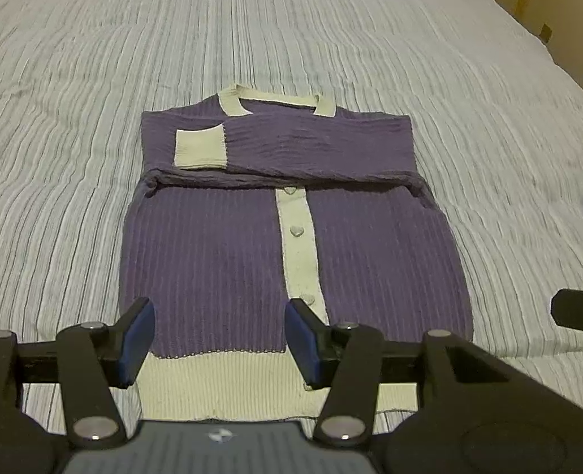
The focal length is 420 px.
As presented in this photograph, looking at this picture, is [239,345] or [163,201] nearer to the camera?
[239,345]

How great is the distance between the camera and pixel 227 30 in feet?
2.69

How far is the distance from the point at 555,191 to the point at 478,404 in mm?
743

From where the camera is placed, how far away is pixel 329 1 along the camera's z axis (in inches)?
37.92

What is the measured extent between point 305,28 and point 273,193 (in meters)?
0.51

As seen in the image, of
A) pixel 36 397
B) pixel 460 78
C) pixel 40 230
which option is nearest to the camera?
pixel 36 397

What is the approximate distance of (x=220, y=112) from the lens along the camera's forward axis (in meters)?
0.64

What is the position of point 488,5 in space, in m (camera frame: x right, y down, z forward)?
(0.668, -0.711, 1.110)

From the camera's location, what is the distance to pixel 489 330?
48.0 centimetres

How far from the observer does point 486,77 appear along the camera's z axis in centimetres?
82.7

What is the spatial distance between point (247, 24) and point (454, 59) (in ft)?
1.57

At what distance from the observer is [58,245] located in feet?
1.53

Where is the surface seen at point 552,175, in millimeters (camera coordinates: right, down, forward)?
(487, -101, 668)

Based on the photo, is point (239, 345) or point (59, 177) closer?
point (239, 345)

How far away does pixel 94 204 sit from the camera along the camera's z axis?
512 mm

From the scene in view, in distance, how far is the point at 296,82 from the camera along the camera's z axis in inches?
28.65

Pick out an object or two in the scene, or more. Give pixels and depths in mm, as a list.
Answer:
- striped bedspread (1, 70): 658 mm
- purple cardigan (285, 205): 555 mm

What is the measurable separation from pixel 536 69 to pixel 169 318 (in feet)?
3.40
